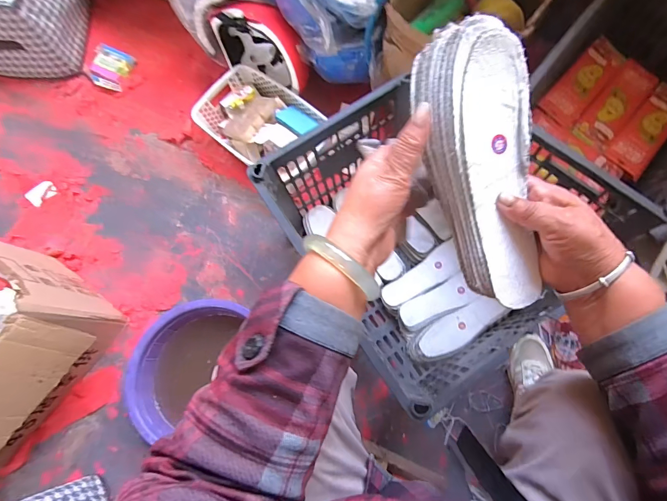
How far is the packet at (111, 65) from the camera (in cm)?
92.8
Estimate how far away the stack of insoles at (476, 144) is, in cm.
30.3
